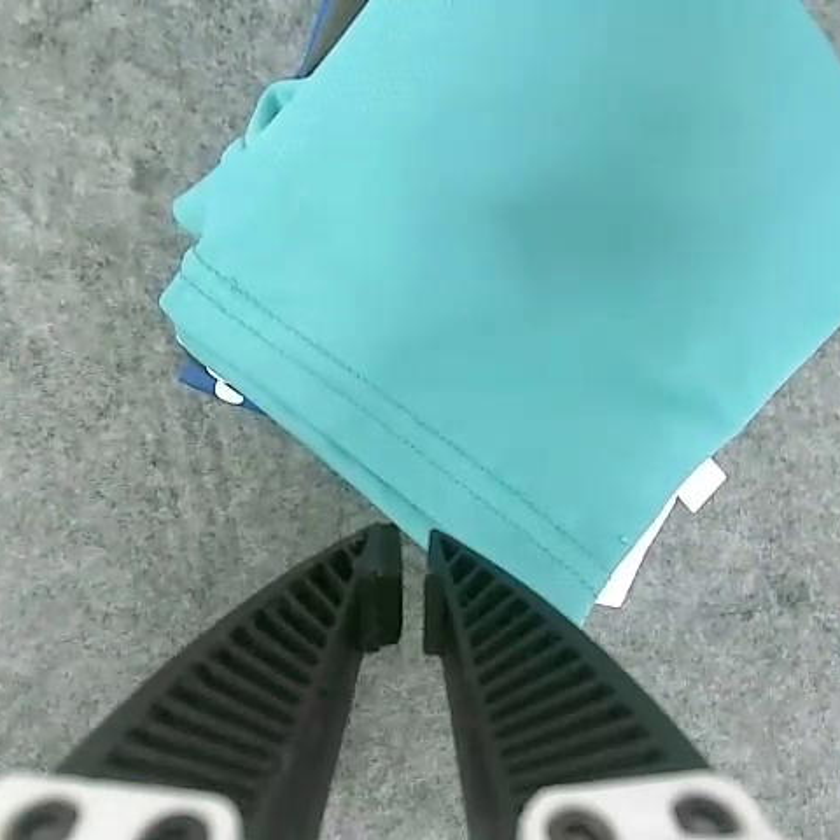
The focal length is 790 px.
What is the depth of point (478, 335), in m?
0.199
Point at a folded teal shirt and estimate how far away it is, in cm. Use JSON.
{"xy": [580, 247], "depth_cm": 19.9}
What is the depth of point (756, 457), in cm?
29.6
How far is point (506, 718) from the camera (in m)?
0.094
